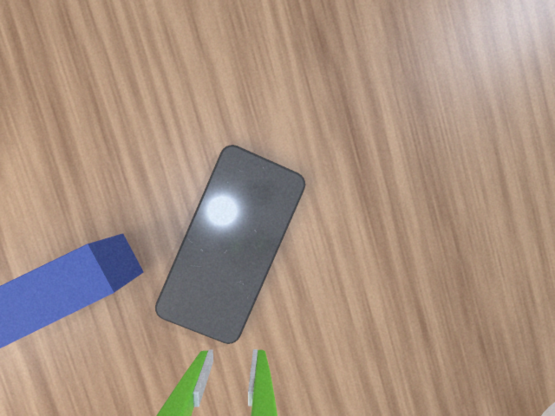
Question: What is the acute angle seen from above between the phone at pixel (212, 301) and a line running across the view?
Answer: ~66 degrees

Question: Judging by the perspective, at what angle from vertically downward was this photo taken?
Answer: ~5 degrees

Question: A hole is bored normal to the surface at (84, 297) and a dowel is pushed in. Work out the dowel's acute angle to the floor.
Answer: ~90 degrees

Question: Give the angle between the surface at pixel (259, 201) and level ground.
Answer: ~0 degrees

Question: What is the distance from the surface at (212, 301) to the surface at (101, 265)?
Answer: ~3.3 in

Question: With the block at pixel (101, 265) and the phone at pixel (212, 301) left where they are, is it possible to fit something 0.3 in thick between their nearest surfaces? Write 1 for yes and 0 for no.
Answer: 1

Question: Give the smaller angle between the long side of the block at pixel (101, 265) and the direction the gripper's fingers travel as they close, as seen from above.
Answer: ~25 degrees

